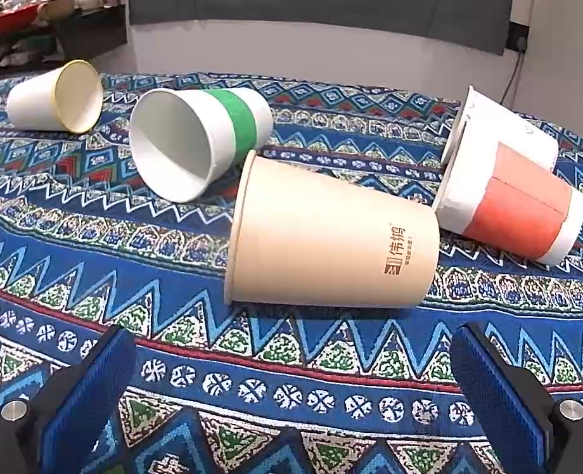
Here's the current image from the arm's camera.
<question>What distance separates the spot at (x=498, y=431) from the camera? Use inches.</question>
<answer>Approx. 3.0in</answer>
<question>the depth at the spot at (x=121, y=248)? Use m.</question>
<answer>Approx. 0.213m</answer>
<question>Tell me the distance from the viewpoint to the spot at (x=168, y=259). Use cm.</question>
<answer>Approx. 20.9cm</answer>
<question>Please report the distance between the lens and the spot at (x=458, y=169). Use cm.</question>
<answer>Approx. 19.8cm</answer>
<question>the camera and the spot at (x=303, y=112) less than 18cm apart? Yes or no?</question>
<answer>No</answer>
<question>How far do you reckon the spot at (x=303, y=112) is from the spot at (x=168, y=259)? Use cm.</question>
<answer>Approx. 23.9cm</answer>
